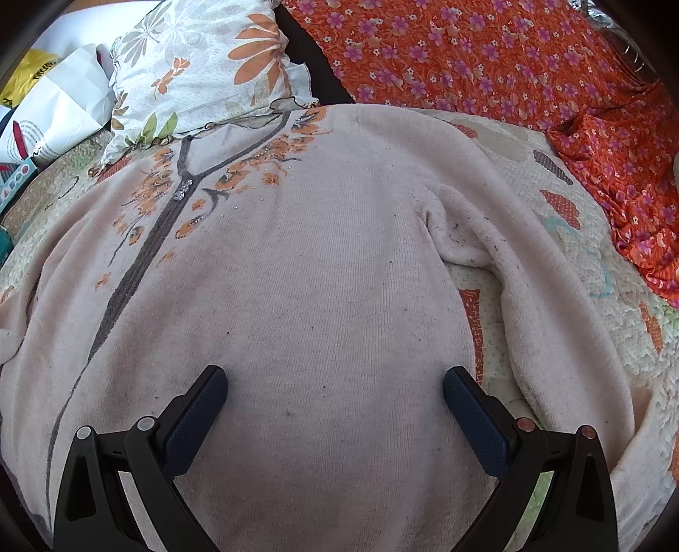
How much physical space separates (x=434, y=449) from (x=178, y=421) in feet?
0.315

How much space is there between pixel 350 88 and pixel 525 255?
428mm

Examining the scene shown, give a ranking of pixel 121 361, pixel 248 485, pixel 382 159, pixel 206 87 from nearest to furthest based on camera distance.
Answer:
pixel 248 485, pixel 121 361, pixel 382 159, pixel 206 87

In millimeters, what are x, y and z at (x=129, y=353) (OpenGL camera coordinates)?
(-113, -33, -109)

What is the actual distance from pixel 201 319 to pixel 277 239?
0.067m

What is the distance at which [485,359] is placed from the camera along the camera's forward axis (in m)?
0.116

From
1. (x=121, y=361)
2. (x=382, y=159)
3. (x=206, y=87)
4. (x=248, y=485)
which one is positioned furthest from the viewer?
(x=206, y=87)

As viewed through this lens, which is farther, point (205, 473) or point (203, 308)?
point (203, 308)

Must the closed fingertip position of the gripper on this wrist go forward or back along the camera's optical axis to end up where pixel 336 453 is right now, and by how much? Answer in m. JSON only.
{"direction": "back", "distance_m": 0.040}

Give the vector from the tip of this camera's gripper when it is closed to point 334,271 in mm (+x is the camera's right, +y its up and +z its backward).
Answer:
(-2, 49, -14)

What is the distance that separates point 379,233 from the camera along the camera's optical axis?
0.158 meters

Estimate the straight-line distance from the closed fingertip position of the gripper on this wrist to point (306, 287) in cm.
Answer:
4.4

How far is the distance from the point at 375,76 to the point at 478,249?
1.311ft

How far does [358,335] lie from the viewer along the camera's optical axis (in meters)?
0.120

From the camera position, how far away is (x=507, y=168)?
0.732ft

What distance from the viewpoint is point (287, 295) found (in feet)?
0.441

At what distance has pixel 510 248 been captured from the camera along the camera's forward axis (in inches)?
5.21

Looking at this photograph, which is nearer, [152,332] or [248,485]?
[248,485]

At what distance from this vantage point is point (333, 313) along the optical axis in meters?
0.128

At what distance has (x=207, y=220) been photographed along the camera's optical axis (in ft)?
0.550

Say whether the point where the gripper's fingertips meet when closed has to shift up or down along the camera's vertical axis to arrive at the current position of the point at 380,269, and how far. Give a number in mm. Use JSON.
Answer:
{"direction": "up", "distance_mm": 49}

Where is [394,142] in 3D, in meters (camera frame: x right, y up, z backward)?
(0.060, 0.153, -0.228)

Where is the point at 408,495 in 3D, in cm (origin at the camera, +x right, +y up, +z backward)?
(2.8, -7.8, -7.6)

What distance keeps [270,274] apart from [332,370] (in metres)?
0.065

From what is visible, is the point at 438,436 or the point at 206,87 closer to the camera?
the point at 438,436

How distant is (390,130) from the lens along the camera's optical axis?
0.741ft

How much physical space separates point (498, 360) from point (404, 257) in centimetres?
7.8
